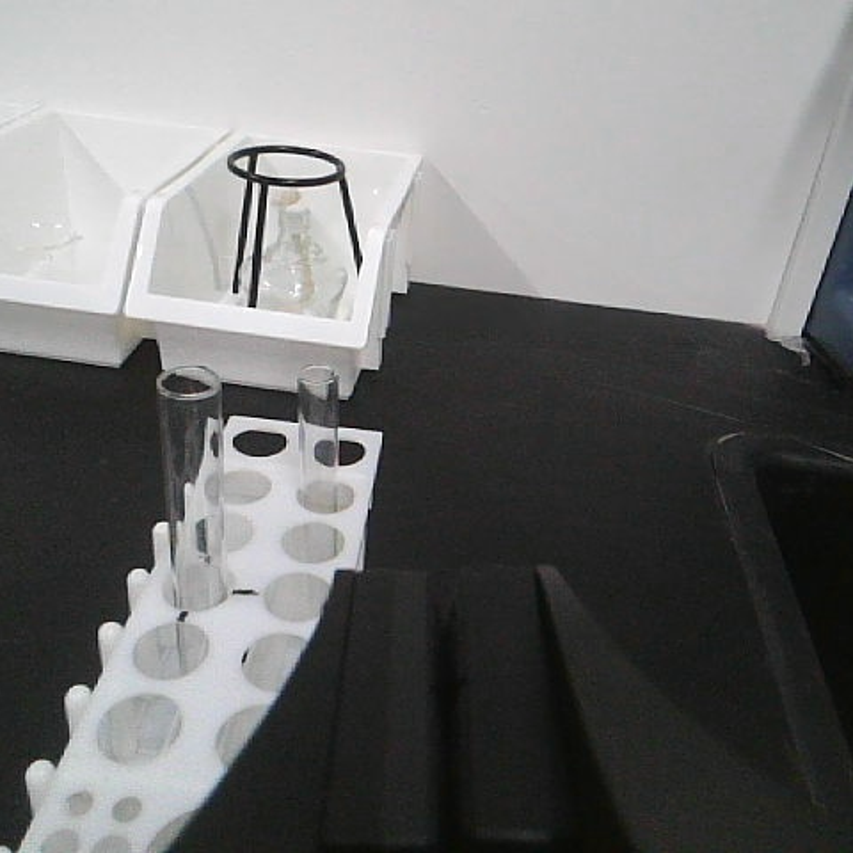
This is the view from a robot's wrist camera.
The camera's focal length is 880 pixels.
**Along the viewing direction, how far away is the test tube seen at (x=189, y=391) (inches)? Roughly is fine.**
Approx. 11 inches.

